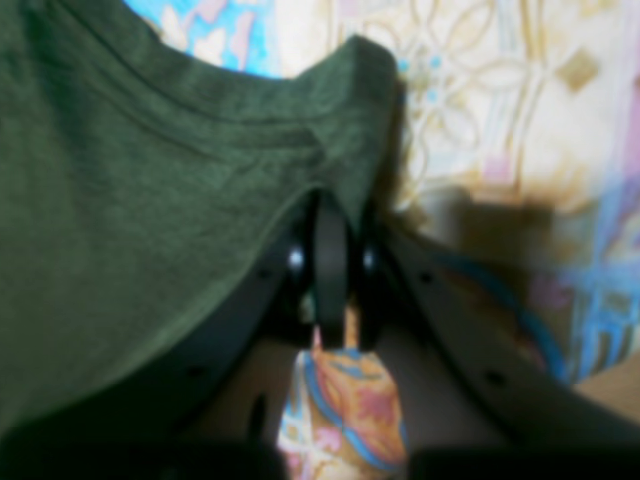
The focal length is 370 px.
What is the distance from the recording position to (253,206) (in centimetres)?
12.4

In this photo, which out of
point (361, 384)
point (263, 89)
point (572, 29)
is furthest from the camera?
point (361, 384)

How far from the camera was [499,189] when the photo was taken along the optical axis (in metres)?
0.101

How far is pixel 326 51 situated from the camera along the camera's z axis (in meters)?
0.109

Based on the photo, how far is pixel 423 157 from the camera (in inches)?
4.23

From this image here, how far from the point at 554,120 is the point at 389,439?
0.121 metres

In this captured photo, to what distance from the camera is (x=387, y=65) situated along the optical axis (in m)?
0.104

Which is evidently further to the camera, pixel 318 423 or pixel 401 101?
pixel 318 423

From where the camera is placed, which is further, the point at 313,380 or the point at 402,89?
the point at 313,380

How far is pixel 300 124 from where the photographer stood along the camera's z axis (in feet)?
0.364

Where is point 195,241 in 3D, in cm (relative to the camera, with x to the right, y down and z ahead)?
(-4.5, 0.1, 13.6)

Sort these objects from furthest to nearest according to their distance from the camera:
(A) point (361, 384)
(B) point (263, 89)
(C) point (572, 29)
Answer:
(A) point (361, 384) > (B) point (263, 89) > (C) point (572, 29)

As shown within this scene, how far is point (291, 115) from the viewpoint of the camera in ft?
0.365

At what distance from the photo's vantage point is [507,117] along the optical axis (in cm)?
9.6

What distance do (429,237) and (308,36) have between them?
7.2cm

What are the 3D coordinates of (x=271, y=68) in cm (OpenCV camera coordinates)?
(-1.5, -5.3, 11.4)

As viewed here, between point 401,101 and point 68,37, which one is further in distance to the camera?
point 68,37

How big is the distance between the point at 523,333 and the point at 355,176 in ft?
0.232

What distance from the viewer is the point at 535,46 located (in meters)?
0.090

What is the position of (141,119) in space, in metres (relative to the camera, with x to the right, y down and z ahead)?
(-0.062, -0.042, 0.131)

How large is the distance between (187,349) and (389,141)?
7.6 centimetres

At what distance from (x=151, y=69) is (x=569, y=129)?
0.424 feet

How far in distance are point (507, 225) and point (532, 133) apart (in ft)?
0.085
